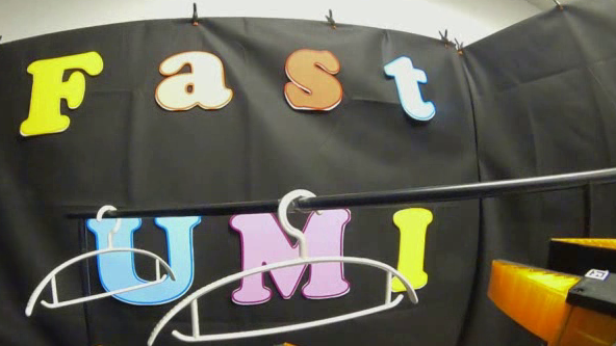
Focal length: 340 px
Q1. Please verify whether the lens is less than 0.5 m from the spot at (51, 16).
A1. no

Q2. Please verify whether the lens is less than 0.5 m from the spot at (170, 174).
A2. no

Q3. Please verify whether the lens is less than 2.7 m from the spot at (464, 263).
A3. yes

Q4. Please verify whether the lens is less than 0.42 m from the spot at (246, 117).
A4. no

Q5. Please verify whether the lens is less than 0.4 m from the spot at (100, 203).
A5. no

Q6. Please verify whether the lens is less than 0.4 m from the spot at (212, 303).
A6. no

